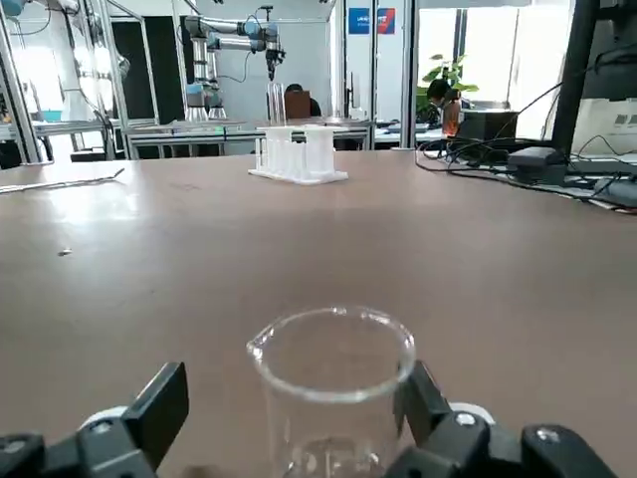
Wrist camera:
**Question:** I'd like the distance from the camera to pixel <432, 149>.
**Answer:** 1238 mm

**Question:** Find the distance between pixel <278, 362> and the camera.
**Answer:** 188 mm

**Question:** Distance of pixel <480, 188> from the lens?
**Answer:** 644 mm

